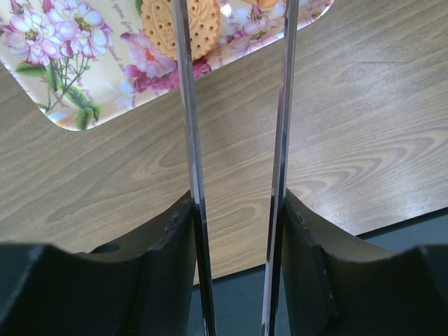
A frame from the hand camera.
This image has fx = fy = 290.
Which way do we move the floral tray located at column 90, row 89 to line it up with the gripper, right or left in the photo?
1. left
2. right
2. right
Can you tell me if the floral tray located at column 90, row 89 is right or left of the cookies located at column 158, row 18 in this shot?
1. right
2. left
2. left
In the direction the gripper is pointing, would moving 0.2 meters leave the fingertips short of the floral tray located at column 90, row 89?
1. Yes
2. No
2. No
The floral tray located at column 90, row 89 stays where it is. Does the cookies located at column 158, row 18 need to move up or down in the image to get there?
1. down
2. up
1. down
